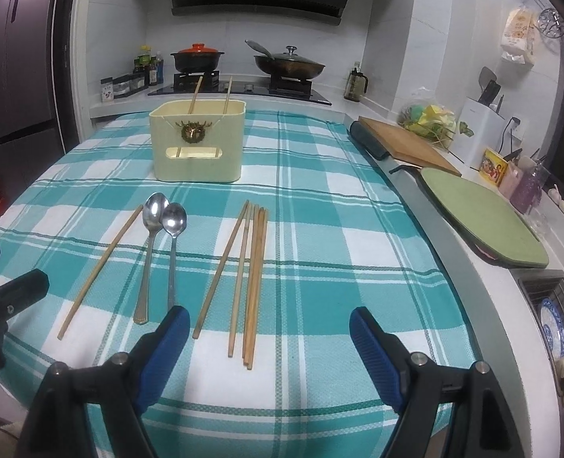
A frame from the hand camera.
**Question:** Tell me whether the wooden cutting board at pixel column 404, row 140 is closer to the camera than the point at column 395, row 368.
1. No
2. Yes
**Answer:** 1

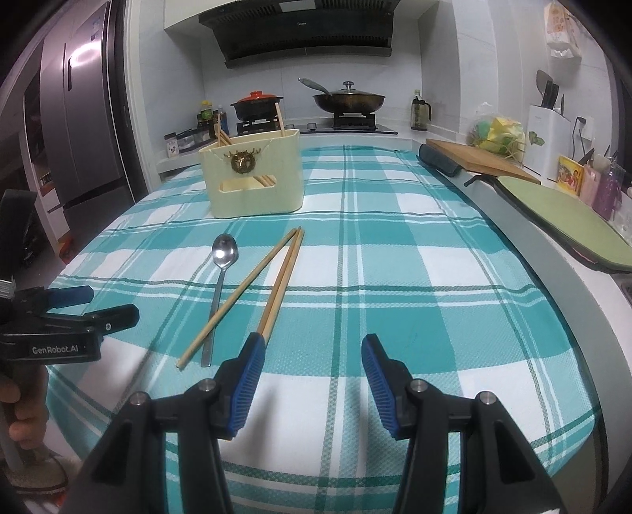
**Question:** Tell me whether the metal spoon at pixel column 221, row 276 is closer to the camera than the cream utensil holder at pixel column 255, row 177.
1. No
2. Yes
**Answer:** 2

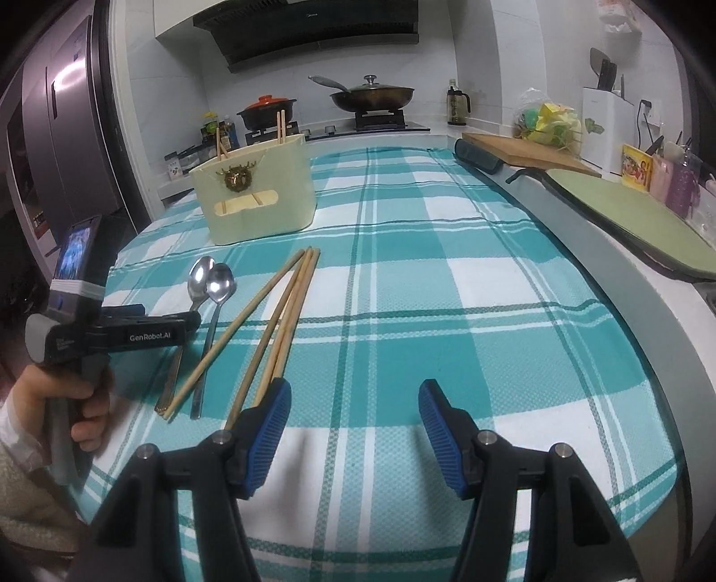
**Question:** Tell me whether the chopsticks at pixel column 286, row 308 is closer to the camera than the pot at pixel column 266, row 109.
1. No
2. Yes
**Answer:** 2

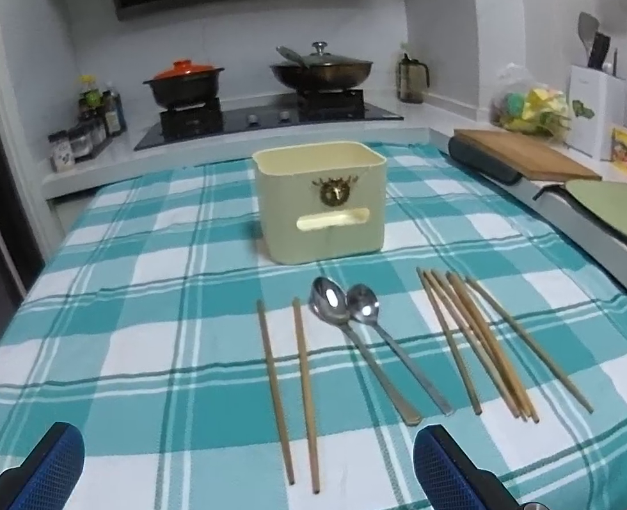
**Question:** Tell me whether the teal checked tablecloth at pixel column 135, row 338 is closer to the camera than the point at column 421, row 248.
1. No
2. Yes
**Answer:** 2

